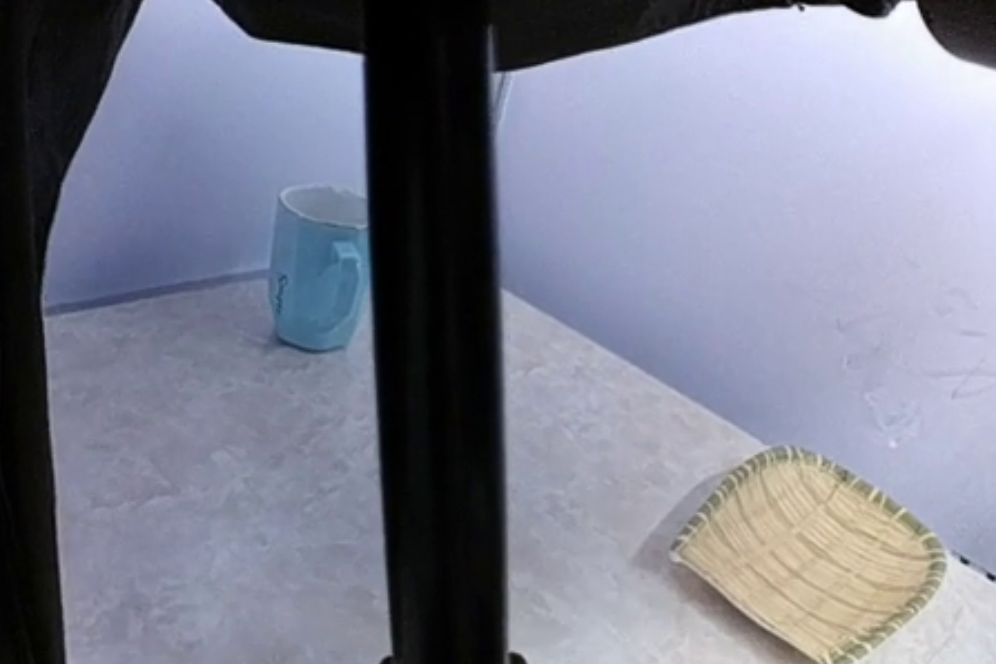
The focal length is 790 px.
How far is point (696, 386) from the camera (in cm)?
74.5
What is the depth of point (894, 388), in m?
0.62
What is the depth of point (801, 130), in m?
0.64
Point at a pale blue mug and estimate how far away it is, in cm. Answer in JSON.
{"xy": [321, 221], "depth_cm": 54.9}
